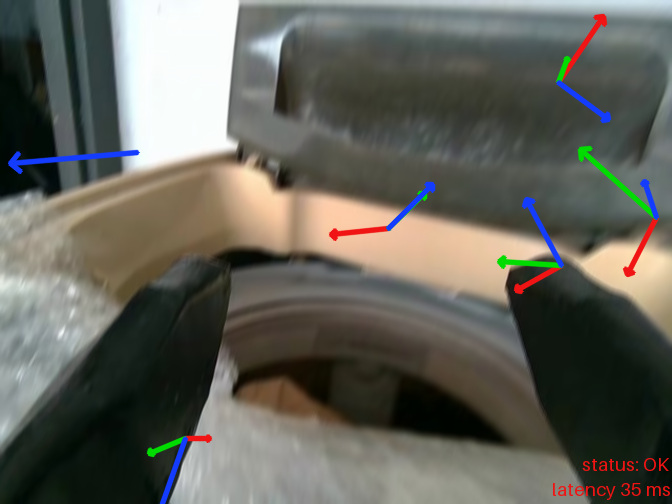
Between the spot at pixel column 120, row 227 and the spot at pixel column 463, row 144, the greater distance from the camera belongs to the spot at pixel column 463, row 144.
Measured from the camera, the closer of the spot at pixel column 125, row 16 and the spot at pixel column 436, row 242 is the spot at pixel column 436, row 242.
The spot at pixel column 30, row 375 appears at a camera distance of 131 millimetres.
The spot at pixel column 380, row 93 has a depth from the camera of 387 millimetres.
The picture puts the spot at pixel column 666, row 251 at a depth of 314 millimetres.
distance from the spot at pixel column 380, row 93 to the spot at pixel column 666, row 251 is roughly 259 millimetres
